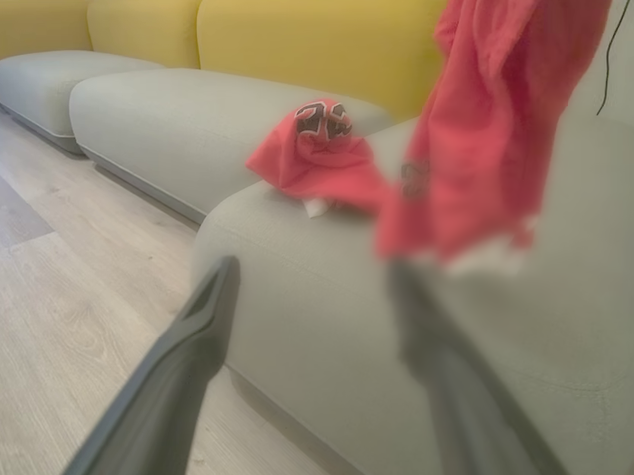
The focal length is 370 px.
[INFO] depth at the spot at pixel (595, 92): 4 ft
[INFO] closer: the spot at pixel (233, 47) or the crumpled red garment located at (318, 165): the crumpled red garment located at (318, 165)
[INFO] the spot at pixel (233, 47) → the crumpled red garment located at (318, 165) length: 4 ft
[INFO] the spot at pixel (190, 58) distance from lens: 6 ft
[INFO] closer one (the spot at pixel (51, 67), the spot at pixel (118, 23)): the spot at pixel (51, 67)
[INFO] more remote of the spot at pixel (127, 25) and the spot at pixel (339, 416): the spot at pixel (127, 25)
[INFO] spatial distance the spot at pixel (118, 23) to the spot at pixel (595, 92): 8 ft
